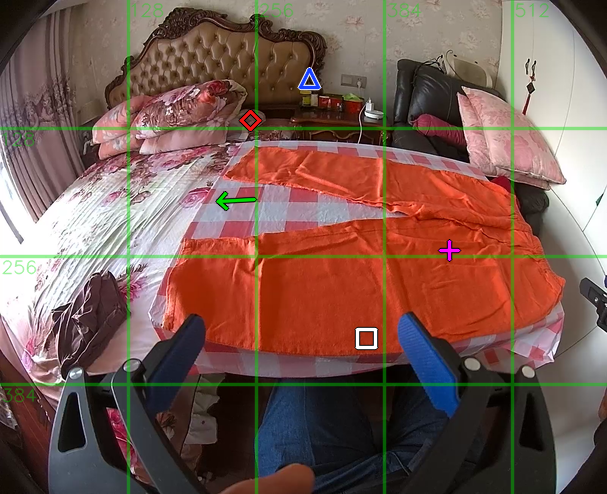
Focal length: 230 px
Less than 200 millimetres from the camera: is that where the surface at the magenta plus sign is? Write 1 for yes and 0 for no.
0
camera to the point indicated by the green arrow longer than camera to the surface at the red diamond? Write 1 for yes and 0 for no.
0
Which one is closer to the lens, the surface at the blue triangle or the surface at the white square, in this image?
the surface at the white square
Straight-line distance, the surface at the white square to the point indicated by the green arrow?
382 millimetres
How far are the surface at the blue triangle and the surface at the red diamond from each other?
494 millimetres
